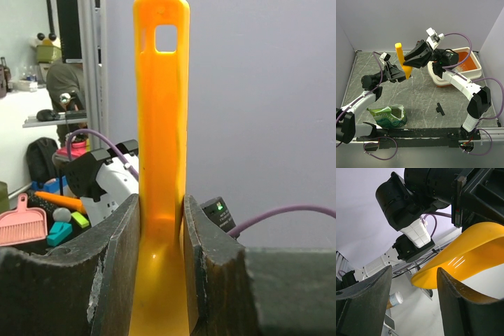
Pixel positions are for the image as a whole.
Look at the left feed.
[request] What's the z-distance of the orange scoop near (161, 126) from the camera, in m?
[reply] It's 0.126 m away.
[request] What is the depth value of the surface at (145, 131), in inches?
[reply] 5.0 in.
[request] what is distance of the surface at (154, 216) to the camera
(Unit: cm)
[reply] The camera is 13.8 cm from the surface at (154, 216).
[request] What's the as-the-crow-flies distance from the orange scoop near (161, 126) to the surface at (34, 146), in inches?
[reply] About 112.5 in.
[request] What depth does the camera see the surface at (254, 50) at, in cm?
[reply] 57.8 cm or so.
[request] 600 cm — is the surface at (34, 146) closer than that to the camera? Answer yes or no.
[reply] Yes
